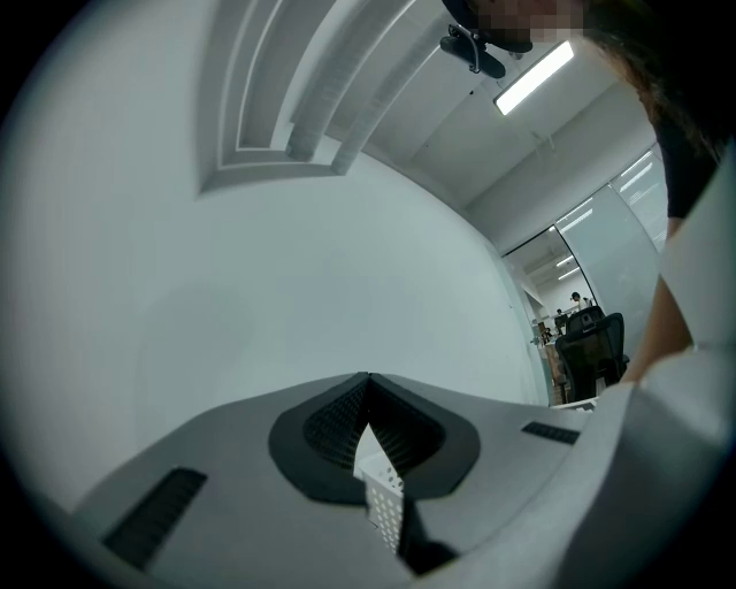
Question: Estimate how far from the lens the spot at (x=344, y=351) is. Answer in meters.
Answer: 0.43 m.

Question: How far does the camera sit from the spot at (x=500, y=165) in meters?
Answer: 1.98 m.

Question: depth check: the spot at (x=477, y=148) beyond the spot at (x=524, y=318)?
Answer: Yes.

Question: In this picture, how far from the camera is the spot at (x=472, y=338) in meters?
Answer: 0.79 m.

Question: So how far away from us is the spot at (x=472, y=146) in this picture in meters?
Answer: 1.77 m.

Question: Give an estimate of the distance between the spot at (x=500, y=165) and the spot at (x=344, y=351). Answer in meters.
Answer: 3.43 m.

